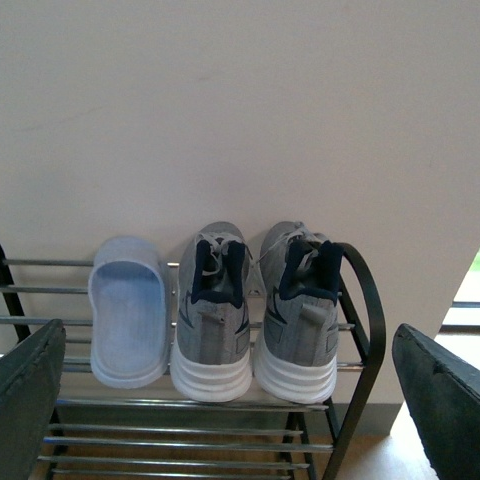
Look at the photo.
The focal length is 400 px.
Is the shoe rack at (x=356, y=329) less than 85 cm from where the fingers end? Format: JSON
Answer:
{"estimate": true}
